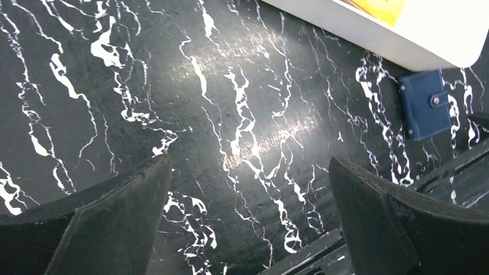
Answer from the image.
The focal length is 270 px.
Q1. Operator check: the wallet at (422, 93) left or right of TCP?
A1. Right.

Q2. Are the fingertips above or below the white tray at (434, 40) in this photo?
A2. Below.

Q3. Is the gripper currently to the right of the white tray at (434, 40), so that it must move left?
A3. No.

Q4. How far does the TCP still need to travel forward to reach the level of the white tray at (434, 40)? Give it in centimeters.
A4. 29.8 cm.

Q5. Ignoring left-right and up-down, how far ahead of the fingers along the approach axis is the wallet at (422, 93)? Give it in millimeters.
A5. 228 mm.

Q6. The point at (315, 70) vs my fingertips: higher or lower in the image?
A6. Higher.

